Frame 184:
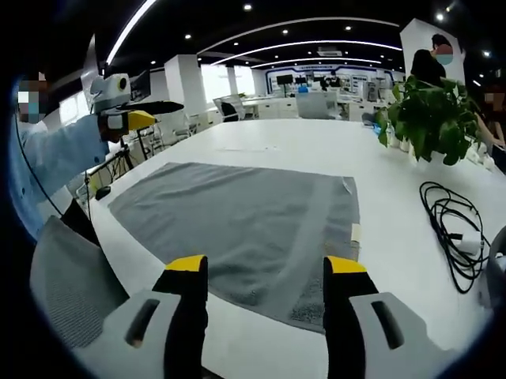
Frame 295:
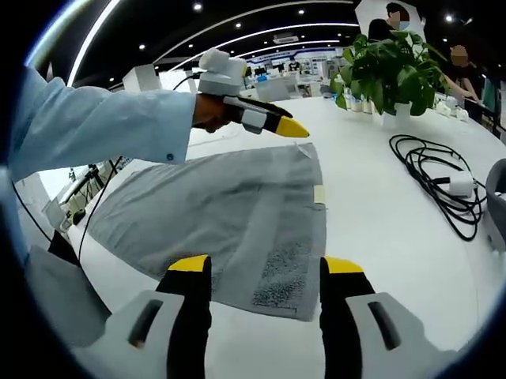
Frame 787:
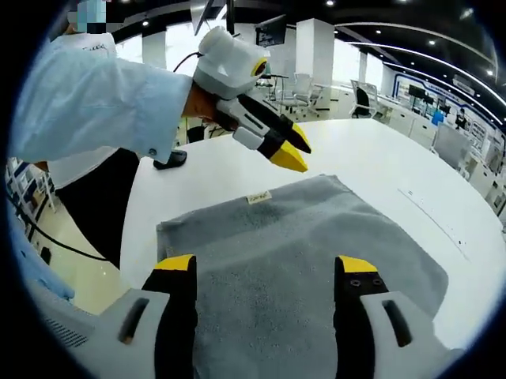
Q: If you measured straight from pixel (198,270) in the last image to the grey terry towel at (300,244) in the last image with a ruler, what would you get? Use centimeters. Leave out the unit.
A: 13.7
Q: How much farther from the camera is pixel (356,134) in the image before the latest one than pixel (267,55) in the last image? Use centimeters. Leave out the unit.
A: 21.5
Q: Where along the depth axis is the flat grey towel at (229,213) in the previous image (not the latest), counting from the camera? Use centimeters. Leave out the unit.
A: 23.7
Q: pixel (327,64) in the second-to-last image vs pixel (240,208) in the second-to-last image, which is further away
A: pixel (327,64) in the second-to-last image
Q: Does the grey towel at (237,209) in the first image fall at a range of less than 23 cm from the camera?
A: no
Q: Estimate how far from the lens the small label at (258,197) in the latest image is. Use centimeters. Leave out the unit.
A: 27.3
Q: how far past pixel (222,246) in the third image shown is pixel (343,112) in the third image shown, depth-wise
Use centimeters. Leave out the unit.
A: 261.4
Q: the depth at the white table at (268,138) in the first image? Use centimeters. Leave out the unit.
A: 71.0
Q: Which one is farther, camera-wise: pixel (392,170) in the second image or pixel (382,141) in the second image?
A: pixel (382,141) in the second image
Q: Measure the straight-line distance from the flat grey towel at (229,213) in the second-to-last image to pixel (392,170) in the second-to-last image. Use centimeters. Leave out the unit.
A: 28.0
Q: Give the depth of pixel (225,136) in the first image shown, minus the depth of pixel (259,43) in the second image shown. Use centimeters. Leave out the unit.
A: -371.6
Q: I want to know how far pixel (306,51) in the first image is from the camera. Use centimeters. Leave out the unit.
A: 495.0
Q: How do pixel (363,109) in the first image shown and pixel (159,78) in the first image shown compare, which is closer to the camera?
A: pixel (363,109) in the first image shown
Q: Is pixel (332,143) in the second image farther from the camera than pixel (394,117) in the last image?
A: no
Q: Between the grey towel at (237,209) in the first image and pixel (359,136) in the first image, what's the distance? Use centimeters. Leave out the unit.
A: 63.0
